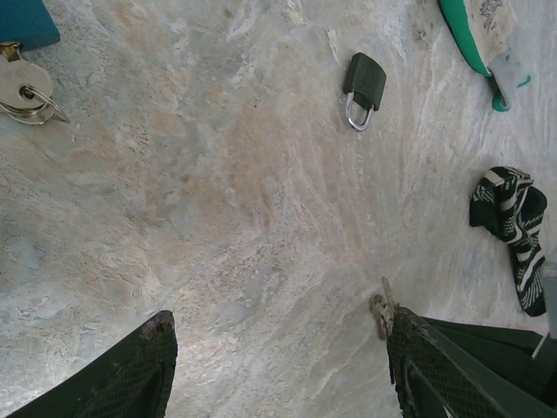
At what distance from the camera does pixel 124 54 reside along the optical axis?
0.508 feet

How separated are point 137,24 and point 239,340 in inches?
6.70

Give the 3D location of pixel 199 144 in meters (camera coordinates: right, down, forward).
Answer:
(-0.040, -0.034, 0.177)

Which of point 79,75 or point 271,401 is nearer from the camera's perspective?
point 79,75

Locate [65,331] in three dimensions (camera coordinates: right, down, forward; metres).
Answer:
(-0.090, 0.051, 0.143)

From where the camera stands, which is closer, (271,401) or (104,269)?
(104,269)

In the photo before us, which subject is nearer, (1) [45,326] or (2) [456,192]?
(1) [45,326]

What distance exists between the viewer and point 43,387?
139 millimetres

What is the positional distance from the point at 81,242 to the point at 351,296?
0.176 metres

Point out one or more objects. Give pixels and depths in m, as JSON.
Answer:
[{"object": "teal-blue block", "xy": [24, 22], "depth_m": 0.123}]

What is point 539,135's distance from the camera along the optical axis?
45.8cm

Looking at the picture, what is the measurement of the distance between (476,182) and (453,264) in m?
0.093

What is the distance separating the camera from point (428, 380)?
0.071 m

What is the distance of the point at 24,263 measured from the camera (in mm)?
135

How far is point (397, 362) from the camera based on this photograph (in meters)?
0.089

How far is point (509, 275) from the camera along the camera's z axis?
409 millimetres

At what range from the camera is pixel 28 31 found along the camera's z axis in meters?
0.123
